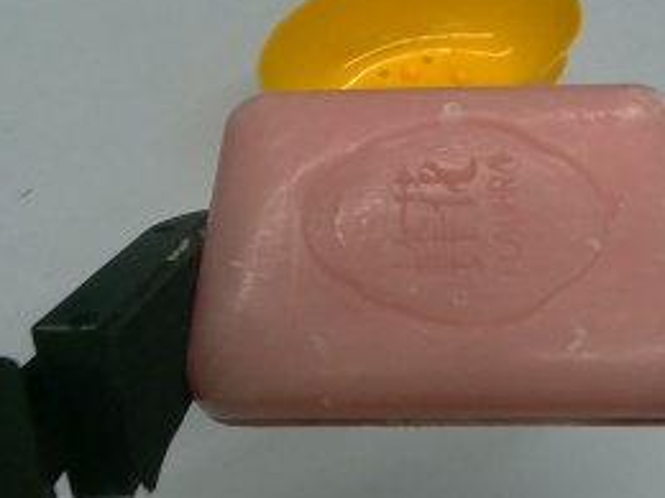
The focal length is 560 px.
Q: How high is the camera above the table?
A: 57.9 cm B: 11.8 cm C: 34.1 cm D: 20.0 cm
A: D
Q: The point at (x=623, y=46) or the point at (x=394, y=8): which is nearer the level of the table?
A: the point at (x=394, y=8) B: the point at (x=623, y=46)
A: B
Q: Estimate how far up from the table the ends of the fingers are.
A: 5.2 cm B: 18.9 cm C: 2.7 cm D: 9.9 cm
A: D
